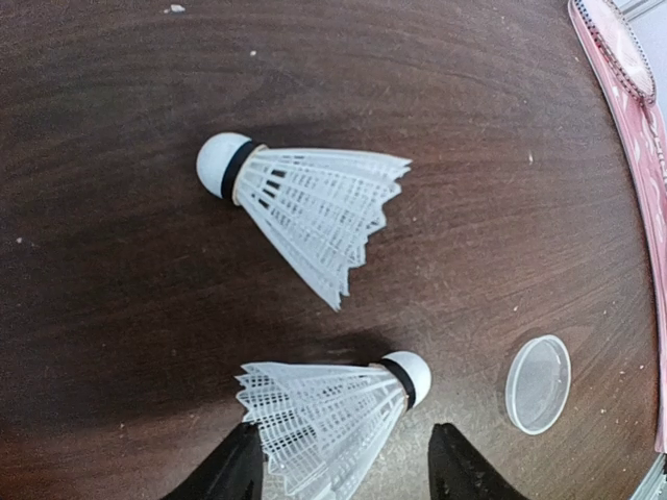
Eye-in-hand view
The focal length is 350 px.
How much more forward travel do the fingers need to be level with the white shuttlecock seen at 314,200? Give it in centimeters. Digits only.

5

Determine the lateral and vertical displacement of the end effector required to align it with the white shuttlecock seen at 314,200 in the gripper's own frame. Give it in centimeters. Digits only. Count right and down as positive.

(-1, -6)

